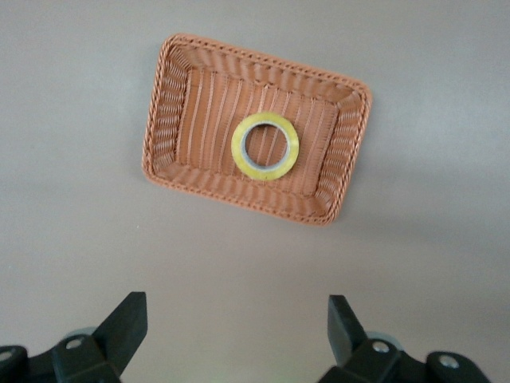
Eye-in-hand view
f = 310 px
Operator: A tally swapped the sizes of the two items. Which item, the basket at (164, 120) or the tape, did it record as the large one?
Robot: The tape.
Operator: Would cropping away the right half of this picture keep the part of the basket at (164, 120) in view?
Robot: Yes.
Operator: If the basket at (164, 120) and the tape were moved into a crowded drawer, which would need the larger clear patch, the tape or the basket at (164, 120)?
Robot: The basket.
